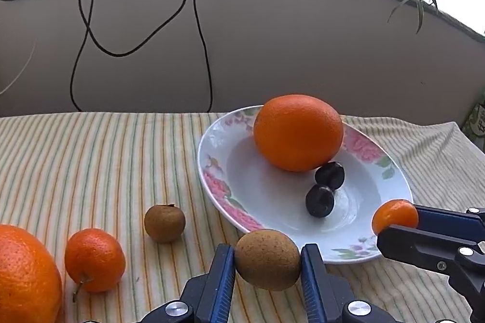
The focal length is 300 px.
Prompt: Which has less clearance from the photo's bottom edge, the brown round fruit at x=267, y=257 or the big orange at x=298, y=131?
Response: The brown round fruit

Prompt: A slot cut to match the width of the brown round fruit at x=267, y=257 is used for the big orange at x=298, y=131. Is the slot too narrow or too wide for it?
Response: Too narrow

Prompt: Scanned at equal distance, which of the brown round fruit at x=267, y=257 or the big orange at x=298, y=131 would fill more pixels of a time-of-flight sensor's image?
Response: The big orange

